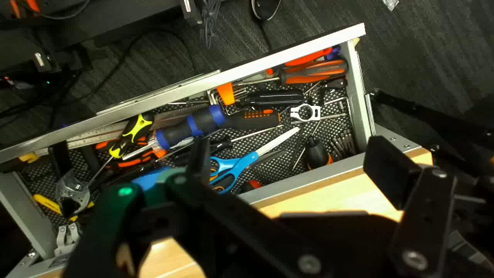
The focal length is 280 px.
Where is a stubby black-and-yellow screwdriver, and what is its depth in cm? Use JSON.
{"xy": [137, 126], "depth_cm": 45.5}
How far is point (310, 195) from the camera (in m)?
0.469
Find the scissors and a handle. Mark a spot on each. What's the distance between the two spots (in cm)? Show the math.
Scissors: pixel (232, 167), depth ≈ 54.2 cm
Handle: pixel (318, 70), depth ≈ 50.0 cm
Gap in the image plane ≈ 23.3 cm
Depth gap = 54.2 - 50.0 = 4.2 cm
Total distance = sqrt(gap in the image plane^2 + depth gap^2) = sqrt(23.3^2 + 4.2^2) = 23.7 cm
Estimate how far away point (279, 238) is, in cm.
7.4
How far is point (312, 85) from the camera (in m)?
0.527
